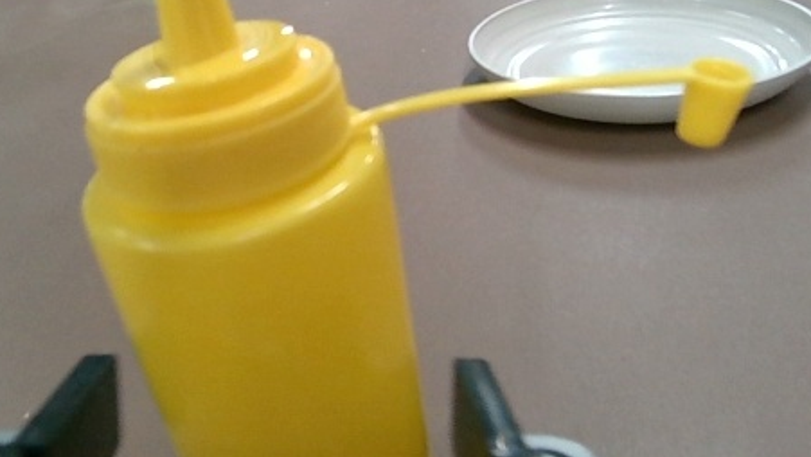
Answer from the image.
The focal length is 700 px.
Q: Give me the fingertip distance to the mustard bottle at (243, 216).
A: My estimate: 8.8 cm.
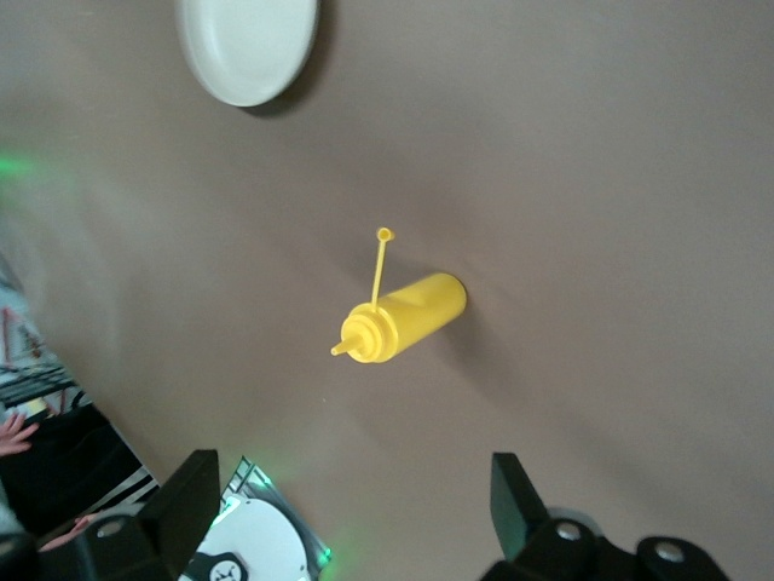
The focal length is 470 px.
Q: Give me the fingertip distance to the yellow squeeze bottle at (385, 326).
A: My estimate: 18.7 cm.
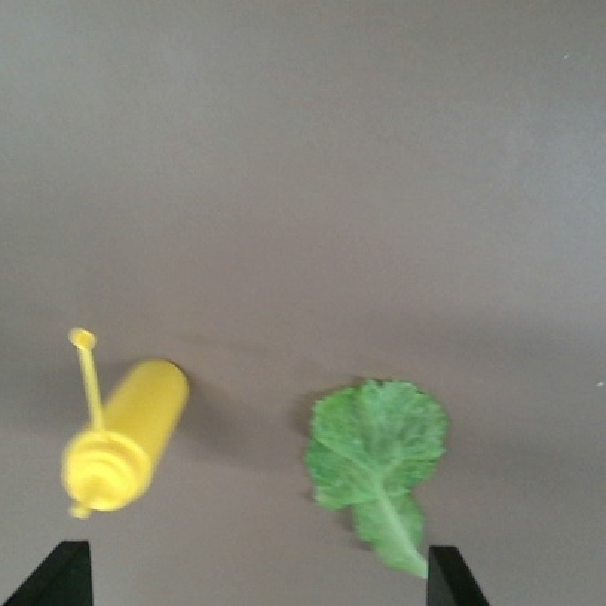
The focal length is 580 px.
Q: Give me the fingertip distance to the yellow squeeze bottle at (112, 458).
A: My estimate: 17.8 cm.
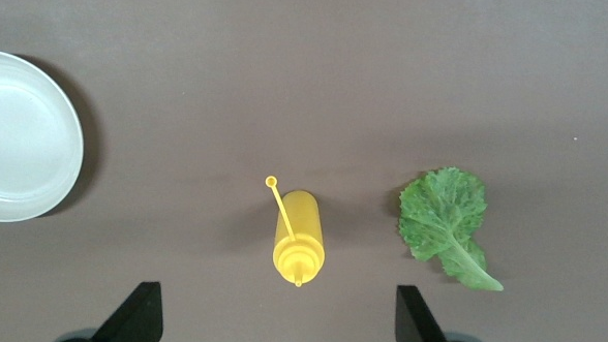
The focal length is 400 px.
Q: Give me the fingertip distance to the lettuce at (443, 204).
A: My estimate: 37.2 cm.
